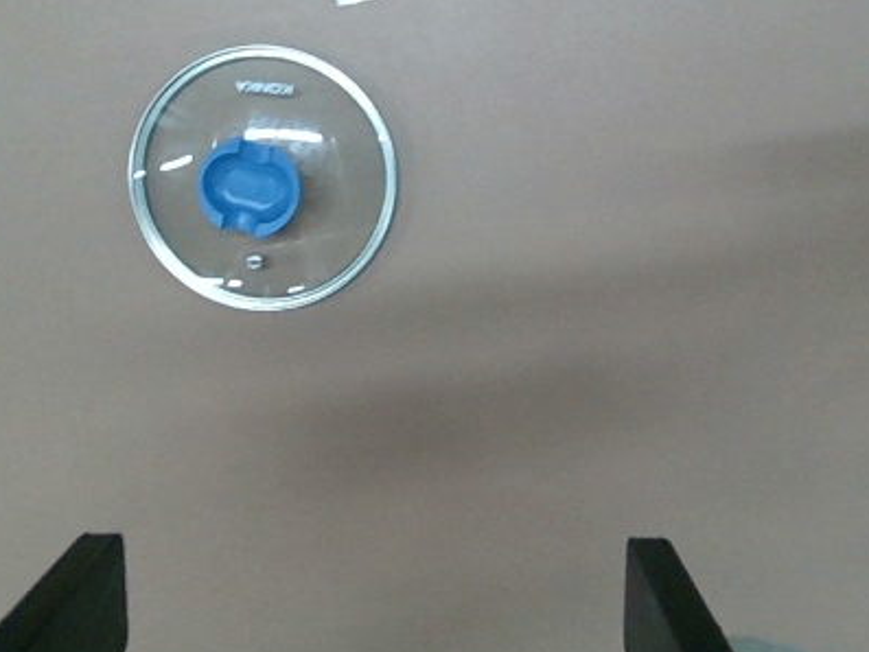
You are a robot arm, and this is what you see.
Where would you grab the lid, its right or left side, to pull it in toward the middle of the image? right
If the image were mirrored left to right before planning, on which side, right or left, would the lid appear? right
